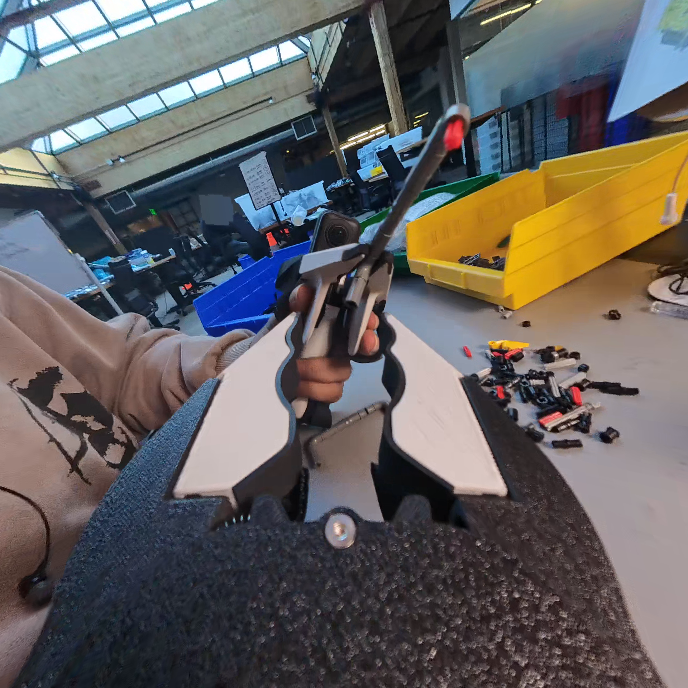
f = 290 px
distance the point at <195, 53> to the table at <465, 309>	544.9 cm.
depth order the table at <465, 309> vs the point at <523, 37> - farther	The point at <523, 37>.
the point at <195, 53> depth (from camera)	375.6 cm.
